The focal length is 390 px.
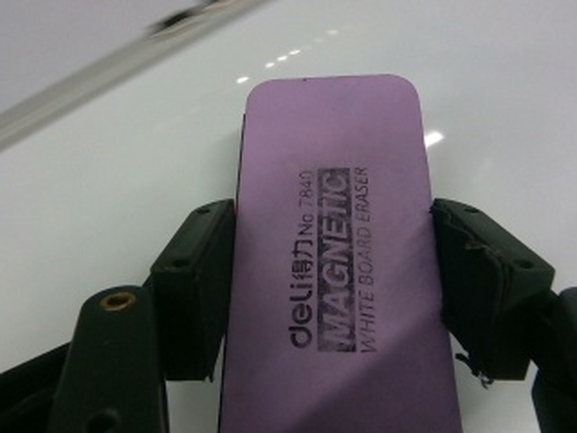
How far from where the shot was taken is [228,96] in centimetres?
15.4

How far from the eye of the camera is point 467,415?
0.340 ft

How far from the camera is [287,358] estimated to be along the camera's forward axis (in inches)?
3.07

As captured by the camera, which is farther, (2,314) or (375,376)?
(2,314)

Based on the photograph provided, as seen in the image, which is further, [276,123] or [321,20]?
[321,20]

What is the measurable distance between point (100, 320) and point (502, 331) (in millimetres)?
67

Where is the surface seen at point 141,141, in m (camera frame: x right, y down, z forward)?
(-0.056, -0.029, 0.150)

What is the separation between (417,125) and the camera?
0.316 feet

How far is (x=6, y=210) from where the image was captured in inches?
5.69

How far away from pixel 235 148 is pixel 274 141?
0.163 ft

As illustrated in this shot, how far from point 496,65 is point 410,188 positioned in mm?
91

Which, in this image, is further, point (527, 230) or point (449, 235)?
point (527, 230)

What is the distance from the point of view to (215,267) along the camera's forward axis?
77 mm

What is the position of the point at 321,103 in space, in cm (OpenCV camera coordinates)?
(0.9, -2.9, 10.0)

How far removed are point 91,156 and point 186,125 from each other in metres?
0.038

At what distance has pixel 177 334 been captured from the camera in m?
0.072

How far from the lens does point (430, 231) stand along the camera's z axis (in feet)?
0.281

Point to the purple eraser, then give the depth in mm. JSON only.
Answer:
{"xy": [332, 251], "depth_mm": 86}
